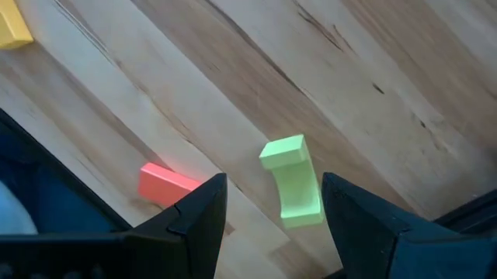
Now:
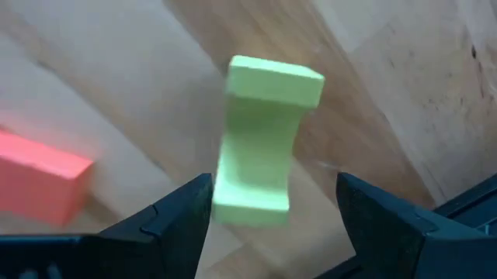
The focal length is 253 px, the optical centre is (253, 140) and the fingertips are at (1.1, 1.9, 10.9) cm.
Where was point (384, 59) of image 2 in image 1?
[363, 130]
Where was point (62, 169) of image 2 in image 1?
[187, 186]
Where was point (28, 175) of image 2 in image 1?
[170, 187]
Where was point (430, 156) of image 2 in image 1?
[410, 188]
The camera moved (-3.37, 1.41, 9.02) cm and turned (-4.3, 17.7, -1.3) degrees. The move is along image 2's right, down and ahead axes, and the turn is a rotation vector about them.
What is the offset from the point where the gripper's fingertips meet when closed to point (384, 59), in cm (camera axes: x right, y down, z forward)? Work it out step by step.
In image 1: (363, 130)
Lens distortion: small
Without the rotation = (363, 130) rotated by (4.3, -17.7, 1.3) degrees = (279, 114)
Disparity in x = 279 - 384 = -105 px
Pixels from centre = 279 - 253 = 26 px
Depth = (focal length × move right - pixels from centre × move ahead) / disparity = (253 × (-3.37) - 26 × 9.02) / (-105) = (-852.61 - 234.52) / (-105) = -1087.13 / (-105) = 10.4 cm
Right of the camera = (x - centre x) × depth / focal length = (384 - 253) × 10.4 / 253 = 5.4 cm
Down from the camera = (y - centre y) × depth / focal length = (59 - 140) × 10.4 / 253 = -3.3 cm
Offset = (right, down, depth) - fingertips = (5.4, -3.3, 10.4) - (1.1, 1.9, 10.9) = (4.3, -5.2, -0.5) cm
Between the fingers? no
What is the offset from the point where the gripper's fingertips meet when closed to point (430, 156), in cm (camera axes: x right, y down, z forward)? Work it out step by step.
In image 1: (410, 188)
Lens distortion: small
Without the rotation = (410, 188) rotated by (4.3, -17.7, 1.3) degrees = (315, 166)
Disparity in x = 315 - 430 = -115 px
Pixels from centre = 315 - 253 = 62 px
Depth = (focal length × move right - pixels from centre × move ahead) / disparity = (253 × (-3.37) - 62 × 9.02) / (-115) = (-852.61 - 559.24) / (-115) = -1411.85 / (-115) = 12.3 cm
Right of the camera = (x - centre x) × depth / focal length = (430 - 253) × 12.3 / 253 = 8.6 cm
Down from the camera = (y - centre y) × depth / focal length = (156 - 140) × 12.3 / 253 = 0.8 cm
Offset = (right, down, depth) - fingertips = (8.6, 0.8, 12.3) - (1.1, 1.9, 10.9) = (7.5, -1.1, 1.4) cm
Between the fingers? no
